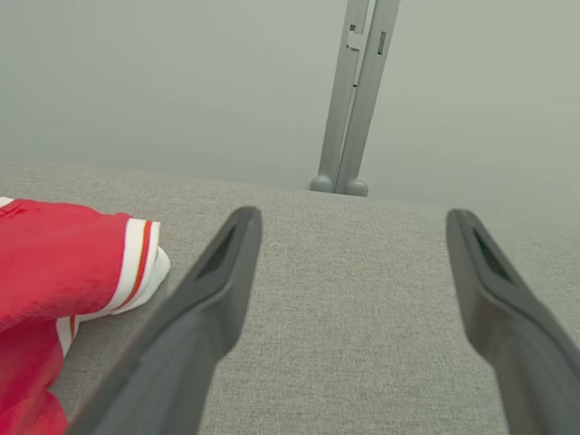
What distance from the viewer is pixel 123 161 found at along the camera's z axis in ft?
2.557

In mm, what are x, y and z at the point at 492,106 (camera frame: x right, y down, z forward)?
(352, -193, 734)

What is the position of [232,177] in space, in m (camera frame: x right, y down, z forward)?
(-0.099, -0.070, 0.797)

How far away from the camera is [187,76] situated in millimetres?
706

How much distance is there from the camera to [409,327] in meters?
0.301

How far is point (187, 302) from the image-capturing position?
0.258 ft

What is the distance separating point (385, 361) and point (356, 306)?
0.160ft

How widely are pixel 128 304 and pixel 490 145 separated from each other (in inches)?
27.94

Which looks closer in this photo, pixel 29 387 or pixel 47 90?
pixel 29 387

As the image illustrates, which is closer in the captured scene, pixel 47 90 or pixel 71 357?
pixel 71 357

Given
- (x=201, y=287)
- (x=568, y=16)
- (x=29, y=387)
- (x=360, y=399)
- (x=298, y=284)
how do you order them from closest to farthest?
(x=201, y=287) < (x=29, y=387) < (x=360, y=399) < (x=298, y=284) < (x=568, y=16)

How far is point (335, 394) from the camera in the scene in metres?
0.253

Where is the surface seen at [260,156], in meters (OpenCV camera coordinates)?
(-0.049, -0.106, 0.780)

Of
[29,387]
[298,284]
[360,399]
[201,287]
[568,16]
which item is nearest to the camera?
[201,287]

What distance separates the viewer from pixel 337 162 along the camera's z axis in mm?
790

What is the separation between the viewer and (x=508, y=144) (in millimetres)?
772

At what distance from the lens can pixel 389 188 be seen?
81.6cm

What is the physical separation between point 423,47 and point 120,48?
1.530ft

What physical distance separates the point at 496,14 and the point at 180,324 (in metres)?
0.755

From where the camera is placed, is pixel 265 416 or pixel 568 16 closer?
pixel 265 416

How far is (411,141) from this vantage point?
76.9 centimetres

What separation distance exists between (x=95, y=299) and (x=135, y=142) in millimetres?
588

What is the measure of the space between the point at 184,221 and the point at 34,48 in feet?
1.593
